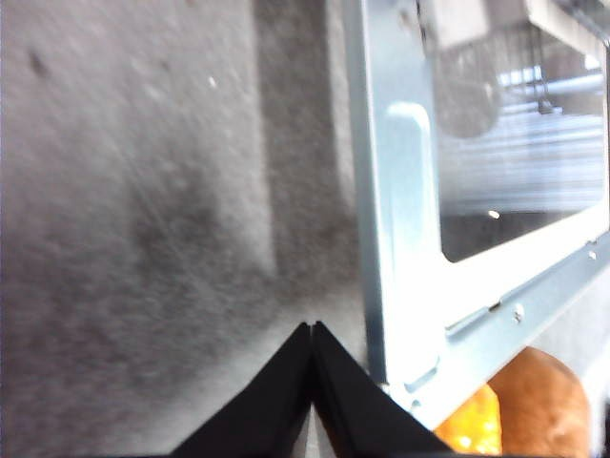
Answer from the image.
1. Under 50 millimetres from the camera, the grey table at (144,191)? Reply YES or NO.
NO
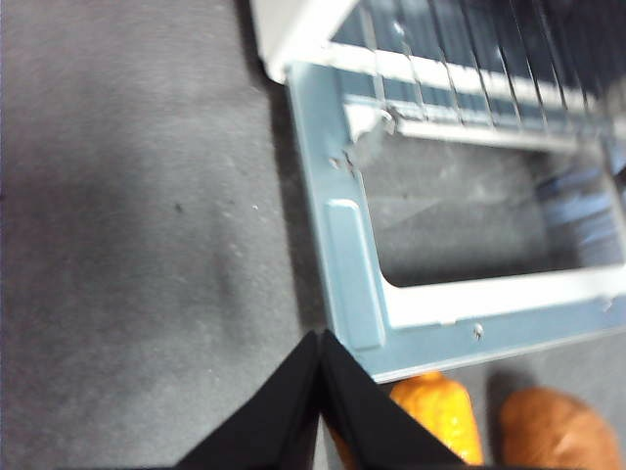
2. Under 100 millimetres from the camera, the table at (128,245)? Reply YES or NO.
NO
